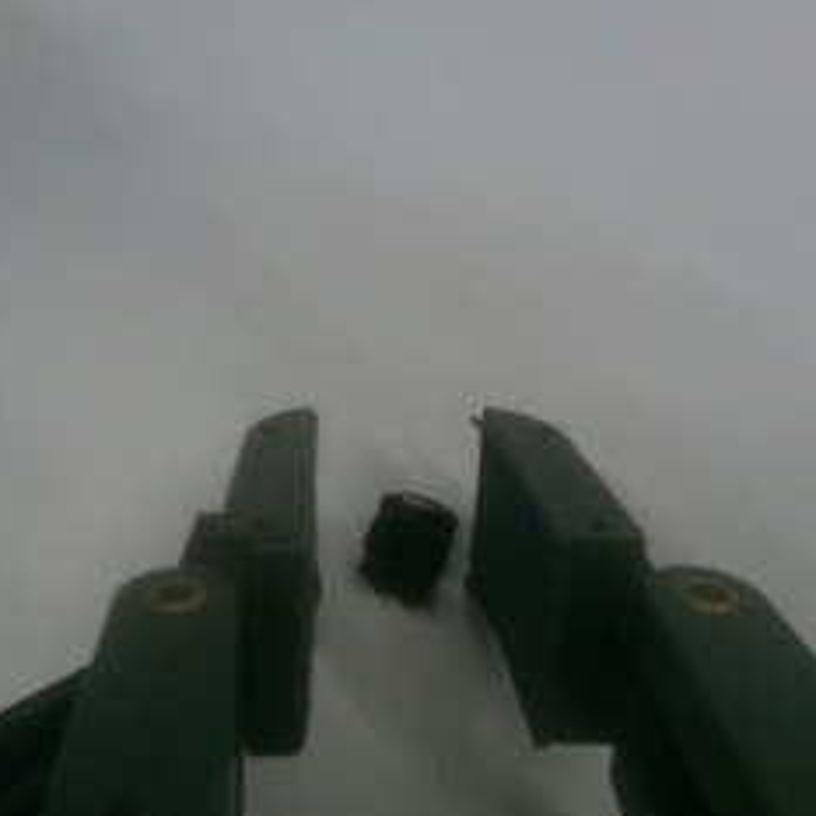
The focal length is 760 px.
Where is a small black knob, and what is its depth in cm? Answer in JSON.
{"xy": [415, 541], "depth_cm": 10.6}
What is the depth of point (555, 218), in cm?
14.4
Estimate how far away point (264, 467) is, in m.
0.085
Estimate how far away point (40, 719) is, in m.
0.064
